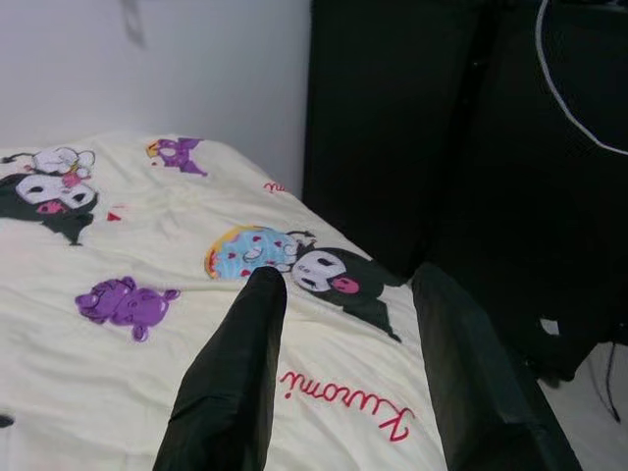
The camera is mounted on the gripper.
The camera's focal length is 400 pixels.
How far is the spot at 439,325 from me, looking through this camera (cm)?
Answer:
Roughly 8.6 cm.
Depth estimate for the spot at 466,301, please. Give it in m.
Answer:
Approximately 0.086 m.
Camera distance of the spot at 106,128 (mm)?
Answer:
About 842 mm.
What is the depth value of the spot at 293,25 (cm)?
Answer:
102.1 cm or so.
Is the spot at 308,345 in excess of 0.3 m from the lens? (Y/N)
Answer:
Y
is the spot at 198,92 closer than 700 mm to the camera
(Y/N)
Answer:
N
